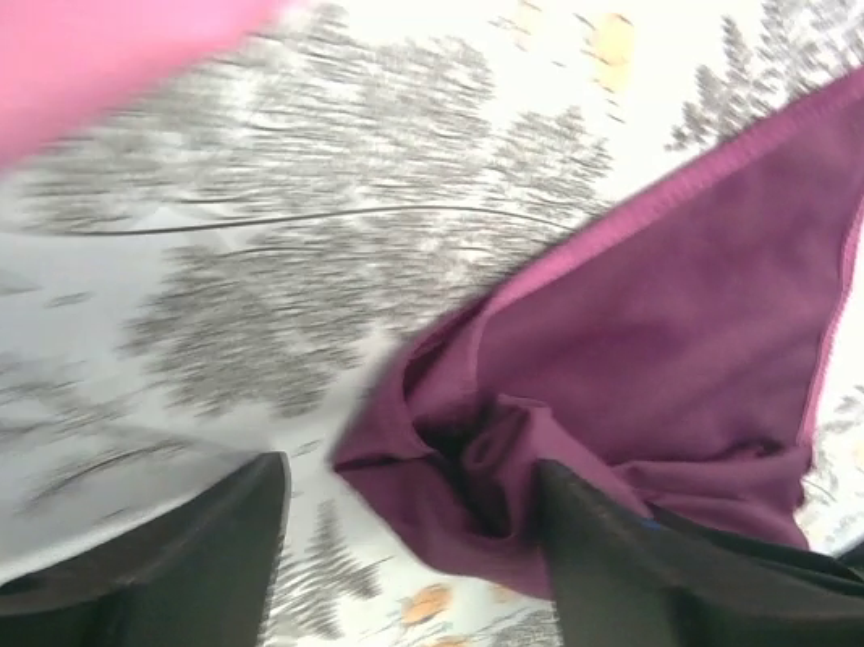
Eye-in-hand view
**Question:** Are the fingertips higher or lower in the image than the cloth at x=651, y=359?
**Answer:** lower

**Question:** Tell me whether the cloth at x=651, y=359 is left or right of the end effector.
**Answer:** right

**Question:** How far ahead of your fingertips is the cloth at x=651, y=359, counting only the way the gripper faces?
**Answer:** 0.059 m

